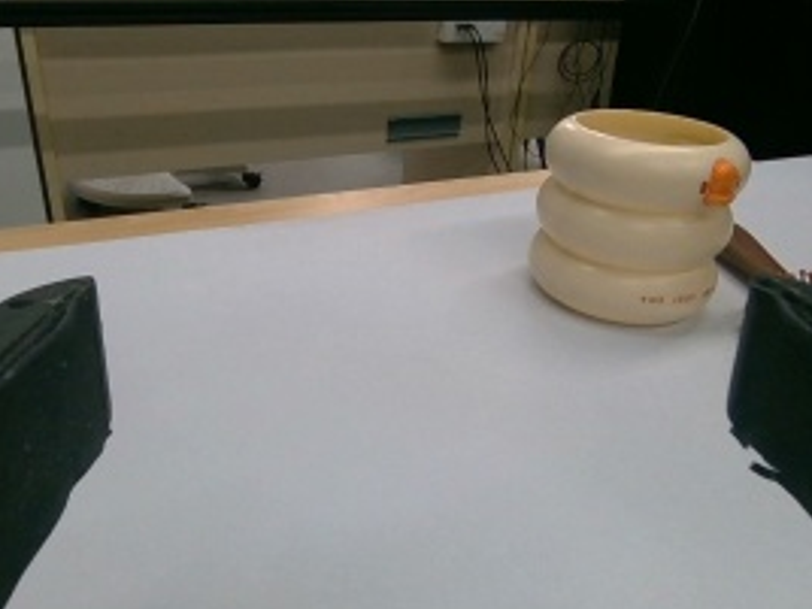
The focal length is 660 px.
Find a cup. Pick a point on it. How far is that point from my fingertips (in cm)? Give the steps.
Where the fingertips would meet: at (403, 304), depth ≈ 11.4 cm
Cup: at (649, 168), depth ≈ 33.7 cm
Ahead = object depth − fingertip depth = 33.7 − 11.4 = 22.3 cm
Right of the fingertips ≈ 14.6 cm
Down from the fingertips ≈ -5.5 cm
Straight-line distance = √(ahead² + right² + down²) = √(22.3² + 14.6² + (-5.5)²) = 27.2 cm
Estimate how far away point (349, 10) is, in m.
1.172
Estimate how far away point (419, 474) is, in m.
0.254
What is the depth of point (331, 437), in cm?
27.2
